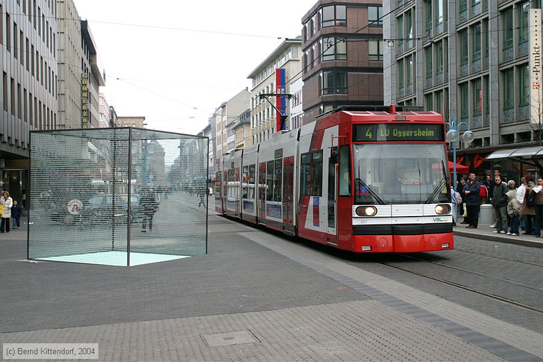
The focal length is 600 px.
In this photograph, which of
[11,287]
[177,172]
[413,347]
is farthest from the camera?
[177,172]

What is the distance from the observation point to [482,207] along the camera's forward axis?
2152 cm

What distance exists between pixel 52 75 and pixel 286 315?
4671 cm

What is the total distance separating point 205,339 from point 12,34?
31.9 m

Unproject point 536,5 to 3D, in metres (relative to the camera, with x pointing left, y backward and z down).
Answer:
(-12.62, -28.55, -8.37)

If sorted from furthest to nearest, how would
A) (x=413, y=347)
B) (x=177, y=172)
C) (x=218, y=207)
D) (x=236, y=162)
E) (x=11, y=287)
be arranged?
(x=218, y=207), (x=236, y=162), (x=177, y=172), (x=11, y=287), (x=413, y=347)

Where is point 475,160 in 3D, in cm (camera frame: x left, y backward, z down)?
(-1192, -3503, -122)

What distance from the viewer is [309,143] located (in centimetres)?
1516

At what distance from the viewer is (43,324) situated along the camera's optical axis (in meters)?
7.02

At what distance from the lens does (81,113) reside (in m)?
65.5

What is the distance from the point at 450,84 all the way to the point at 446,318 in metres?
31.9

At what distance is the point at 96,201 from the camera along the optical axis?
1247 cm

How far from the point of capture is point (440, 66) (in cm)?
3872

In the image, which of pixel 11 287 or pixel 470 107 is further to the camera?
pixel 470 107

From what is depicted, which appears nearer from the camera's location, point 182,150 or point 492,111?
point 182,150

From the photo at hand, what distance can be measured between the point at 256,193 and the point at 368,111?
31.6ft

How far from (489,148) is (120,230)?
83.7ft

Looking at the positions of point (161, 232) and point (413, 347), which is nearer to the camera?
point (413, 347)

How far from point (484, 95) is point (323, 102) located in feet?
76.5

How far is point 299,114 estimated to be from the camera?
209 feet

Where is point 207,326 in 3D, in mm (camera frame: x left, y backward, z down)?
(724, -6828, 1658)

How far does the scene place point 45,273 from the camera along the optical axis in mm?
11156

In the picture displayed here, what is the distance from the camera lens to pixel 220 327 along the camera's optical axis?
6.75 metres
